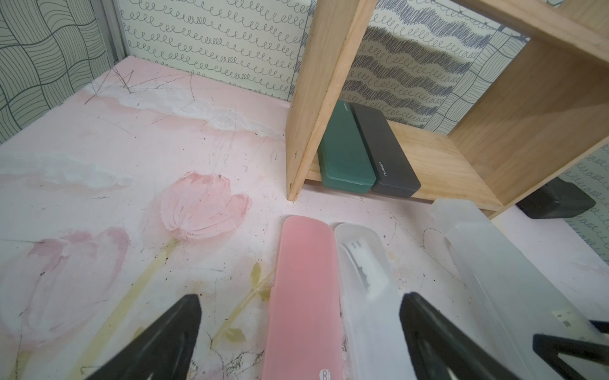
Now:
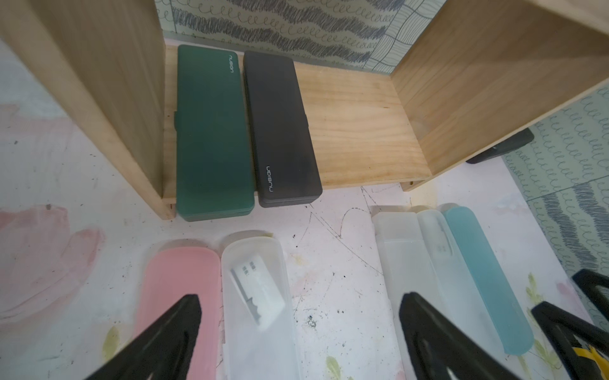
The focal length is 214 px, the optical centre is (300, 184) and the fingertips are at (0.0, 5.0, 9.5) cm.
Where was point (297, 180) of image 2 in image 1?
[402, 175]
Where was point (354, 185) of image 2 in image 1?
[437, 197]
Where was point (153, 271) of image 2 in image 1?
[288, 227]
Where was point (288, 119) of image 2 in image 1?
[386, 140]
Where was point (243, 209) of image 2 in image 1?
[368, 182]
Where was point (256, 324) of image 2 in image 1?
[366, 292]
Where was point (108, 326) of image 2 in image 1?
[254, 260]
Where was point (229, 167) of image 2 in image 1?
[356, 156]
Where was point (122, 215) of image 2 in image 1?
[262, 191]
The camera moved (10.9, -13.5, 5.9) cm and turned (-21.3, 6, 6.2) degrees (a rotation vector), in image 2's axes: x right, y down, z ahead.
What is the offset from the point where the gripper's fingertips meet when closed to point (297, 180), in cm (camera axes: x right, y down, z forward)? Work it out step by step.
Same point in image 1: (402, 175)
Lens distortion: small
Corrected for the turn = (402, 175) rotated by (21.3, -6, -6.2) degrees = (378, 82)
Parallax in y = 82 - 180 = -98 px
Pixels from centre = 82 - 184 = -102 px
Depth = (focal length * move down - pixels from centre * move ahead) / parallax = (214 * (-13.5) - (-102) * 5.9) / (-98) = (-2889 - (-601.8)) / (-98) = -2287.2 / (-98) = 23.3 cm
Right of the camera = (x - centre x) * depth / focal length = (297 - 300) * 23.3 / 214 = -0.3 cm
Down from the camera = (y - centre y) * depth / focal length = (180 - 184) * 23.3 / 214 = -0.4 cm
From the fingertips = (right, down, depth) - fingertips = (-0.3, -0.4, 23.3) - (0.0, 5.0, 9.5) = (-0.3, -5.4, 13.8) cm
Between the fingers? no
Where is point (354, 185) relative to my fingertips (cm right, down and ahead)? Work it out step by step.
Same point in image 1: (437, 197)
Lens distortion: small
Corrected for the turn = (437, 197) rotated by (21.3, -6, -6.2) degrees = (410, 103)
Parallax in y = 103 - 185 = -82 px
Pixels from centre = 103 - 184 = -81 px
Depth = (focal length * move down - pixels from centre * move ahead) / parallax = (214 * (-13.5) - (-81) * 5.9) / (-82) = (-2889 - (-477.9)) / (-82) = -2411.1 / (-82) = 29.4 cm
Right of the camera = (x - centre x) * depth / focal length = (354 - 300) * 29.4 / 214 = 7.4 cm
Down from the camera = (y - centre y) * depth / focal length = (185 - 184) * 29.4 / 214 = 0.1 cm
From the fingertips = (right, down, depth) - fingertips = (7.4, 0.1, 29.4) - (0.0, 5.0, 9.5) = (7.4, -4.9, 19.9) cm
Between the fingers? no
